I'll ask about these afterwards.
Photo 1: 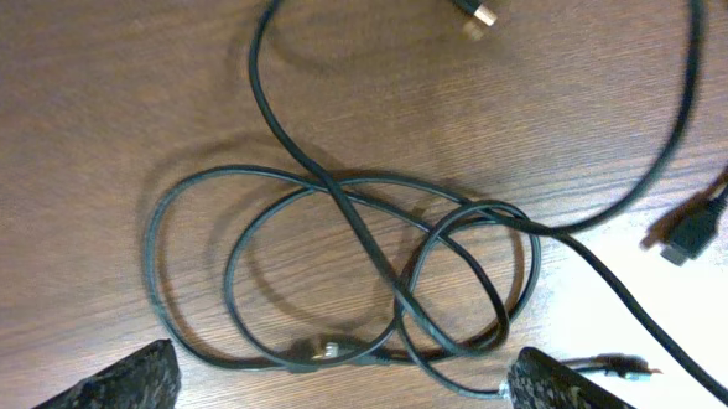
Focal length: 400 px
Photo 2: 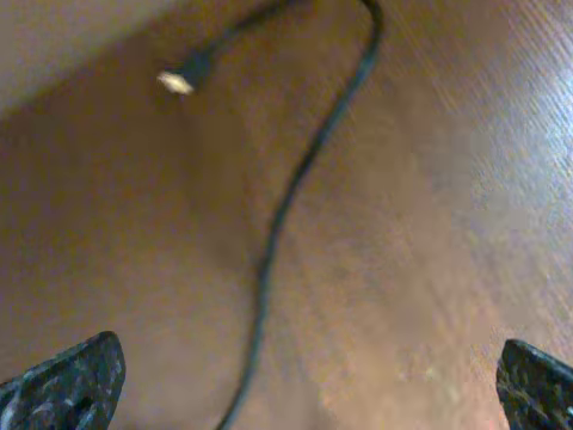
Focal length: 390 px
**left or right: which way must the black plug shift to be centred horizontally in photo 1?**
left

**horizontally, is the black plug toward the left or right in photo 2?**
left

